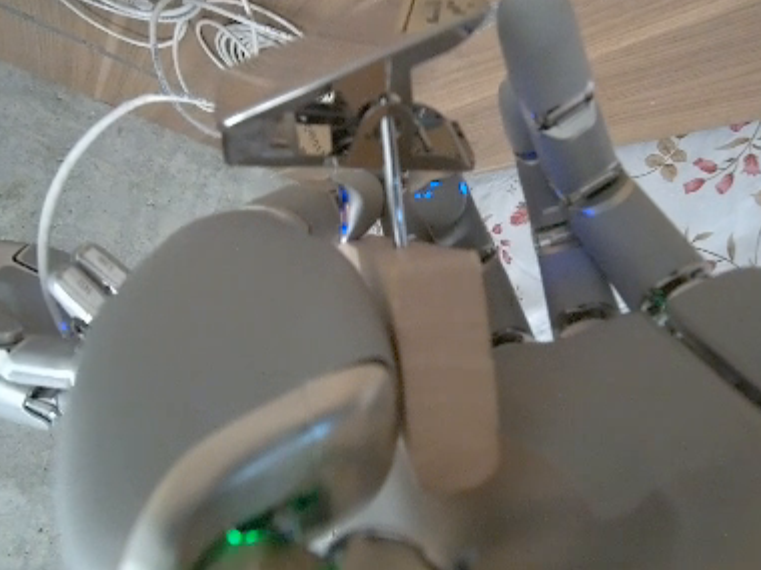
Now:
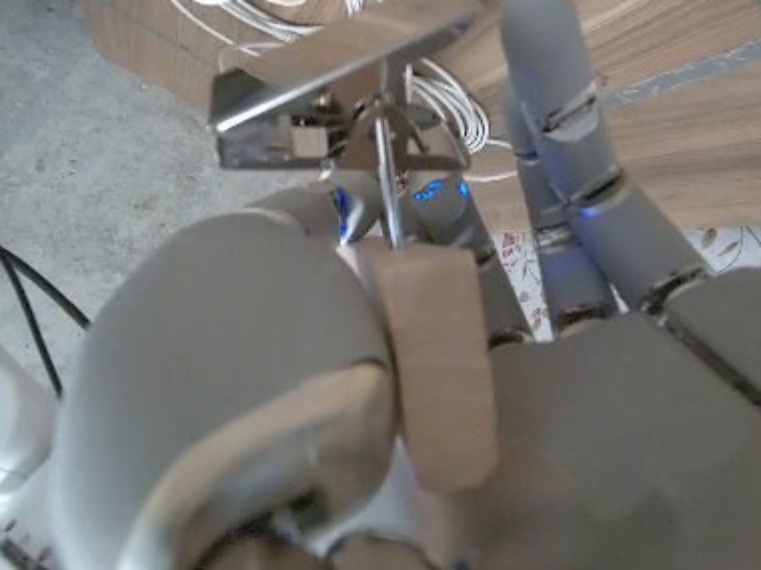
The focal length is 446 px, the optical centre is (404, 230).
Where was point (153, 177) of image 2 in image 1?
[15, 163]
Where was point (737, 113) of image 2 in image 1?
hidden
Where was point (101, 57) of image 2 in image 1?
out of view
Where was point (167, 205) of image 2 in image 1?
[36, 191]
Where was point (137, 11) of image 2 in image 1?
out of view
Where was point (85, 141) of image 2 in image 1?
out of view
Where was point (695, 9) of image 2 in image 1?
out of view
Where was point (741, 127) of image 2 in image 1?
hidden
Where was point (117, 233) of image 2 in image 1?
out of view
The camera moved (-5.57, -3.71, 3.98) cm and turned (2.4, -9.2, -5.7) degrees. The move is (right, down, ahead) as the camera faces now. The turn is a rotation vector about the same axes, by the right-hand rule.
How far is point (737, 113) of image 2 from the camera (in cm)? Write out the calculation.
Match in image 1: hidden, so can't triangulate
Depth by eye ≈ 34.6 cm
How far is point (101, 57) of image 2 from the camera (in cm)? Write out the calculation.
Match in image 1: out of view, so can't triangulate
Depth by eye ≈ 73.4 cm
